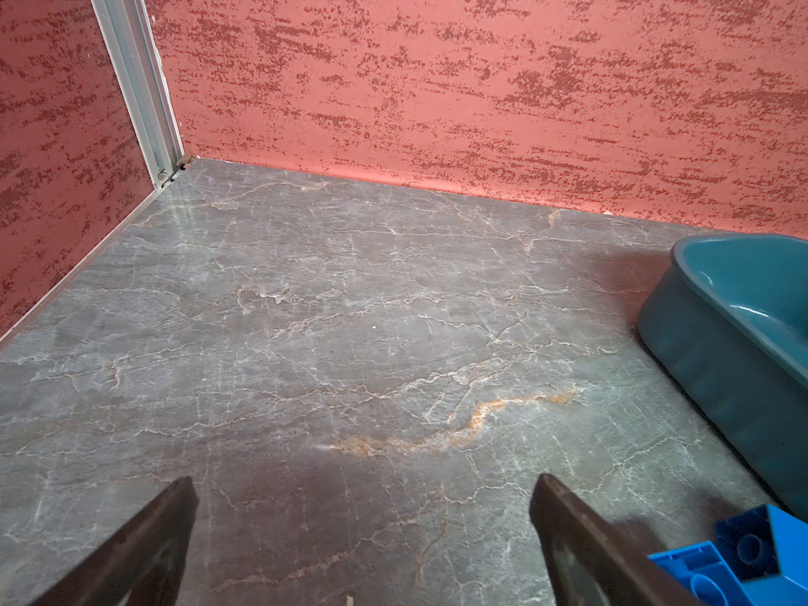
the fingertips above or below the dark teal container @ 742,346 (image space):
below
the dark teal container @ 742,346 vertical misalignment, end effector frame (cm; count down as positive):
2
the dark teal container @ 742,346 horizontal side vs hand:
right
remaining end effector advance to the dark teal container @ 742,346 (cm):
10
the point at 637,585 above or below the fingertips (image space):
below
